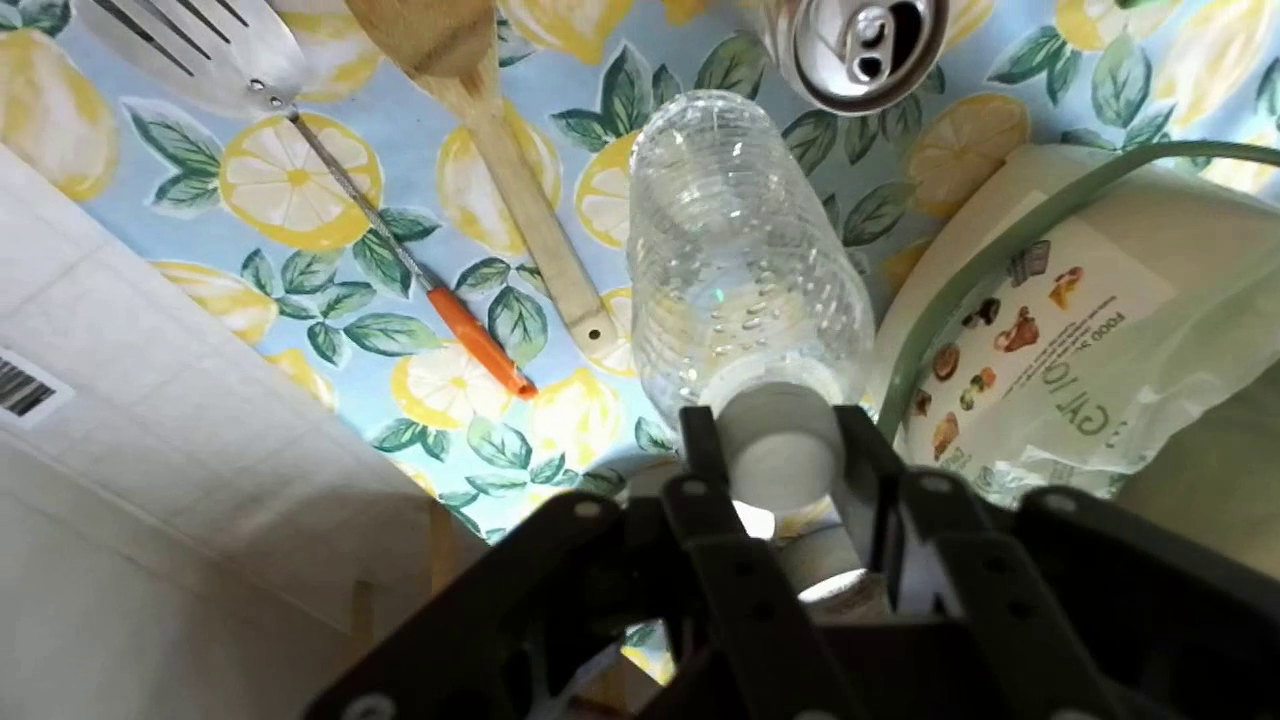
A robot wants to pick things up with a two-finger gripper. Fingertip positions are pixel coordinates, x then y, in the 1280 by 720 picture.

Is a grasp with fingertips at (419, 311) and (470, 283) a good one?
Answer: Yes

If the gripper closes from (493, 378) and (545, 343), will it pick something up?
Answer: No

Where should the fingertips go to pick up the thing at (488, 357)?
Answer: [[420, 312], [469, 283]]

